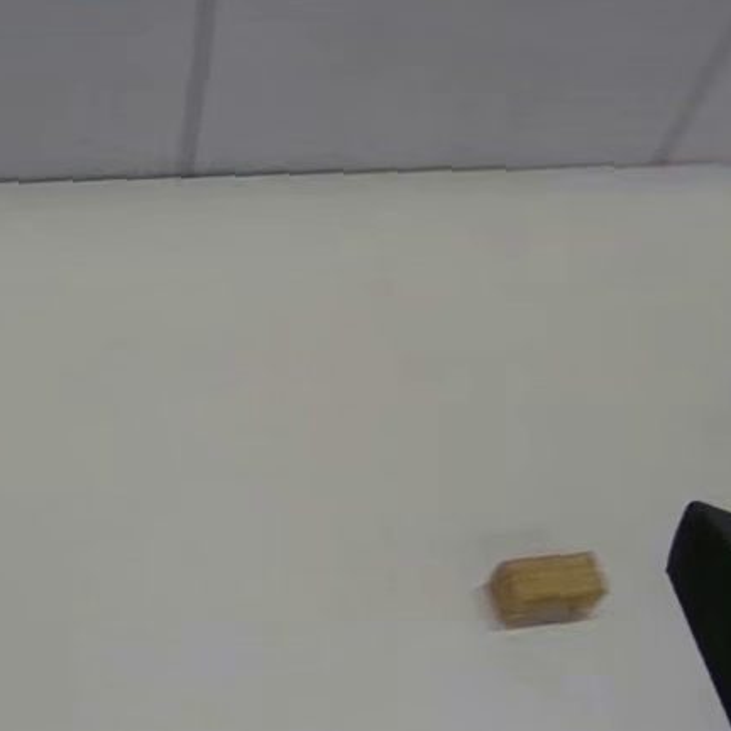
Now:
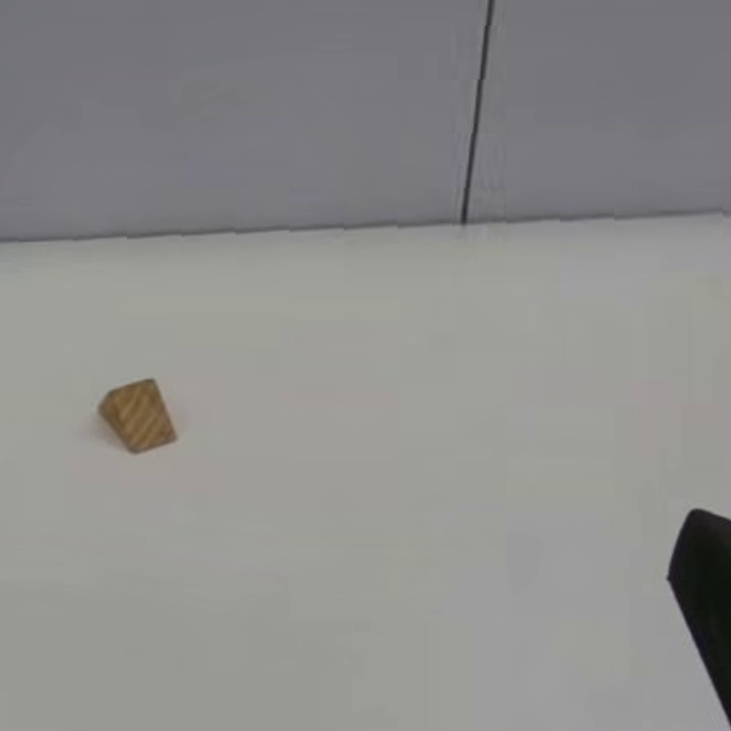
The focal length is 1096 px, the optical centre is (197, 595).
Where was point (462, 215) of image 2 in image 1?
[190, 169]
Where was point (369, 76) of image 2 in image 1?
[95, 73]
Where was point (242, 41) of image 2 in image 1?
out of view
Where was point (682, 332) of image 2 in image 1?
[346, 318]
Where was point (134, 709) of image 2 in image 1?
out of view
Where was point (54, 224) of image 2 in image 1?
out of view
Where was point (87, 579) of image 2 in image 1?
out of view
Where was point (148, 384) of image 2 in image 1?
out of view
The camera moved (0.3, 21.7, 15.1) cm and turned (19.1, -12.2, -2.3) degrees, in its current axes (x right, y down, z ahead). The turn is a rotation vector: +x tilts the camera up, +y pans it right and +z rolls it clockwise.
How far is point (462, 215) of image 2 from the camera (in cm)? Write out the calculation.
Match in image 1: (190, 169)
Lens distortion: small
With the camera's turn undone = (190, 169) rotated by (-19.1, 12.2, 2.3) degrees = (430, 555)
Parallax in y = 555 - 215 = 340 px
Pixels from centre = 555 - 595 = -40 px
Depth = (focal length × move down - pixels from centre × move ahead) / parallax = (1096 × 21.7 - (-40) × 15.1) / 340 = (23783.2 - (-604)) / 340 = 24387.2 / 340 = 71.7 cm
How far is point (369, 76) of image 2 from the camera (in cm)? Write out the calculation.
Match in image 1: (95, 73)
Lens distortion: small
With the camera's turn undone = (95, 73) rotated by (-19.1, 12.2, 2.3) degrees = (342, 474)
Parallax in y = 474 - 76 = 398 px
Pixels from centre = 474 - 595 = -121 px
Depth = (focal length × move down - pixels from centre × move ahead) / parallax = (1096 × 21.7 - (-121) × 15.1) / 398 = (23783.2 - (-1827.1)) / 398 = 25610.3 / 398 = 64.3 cm
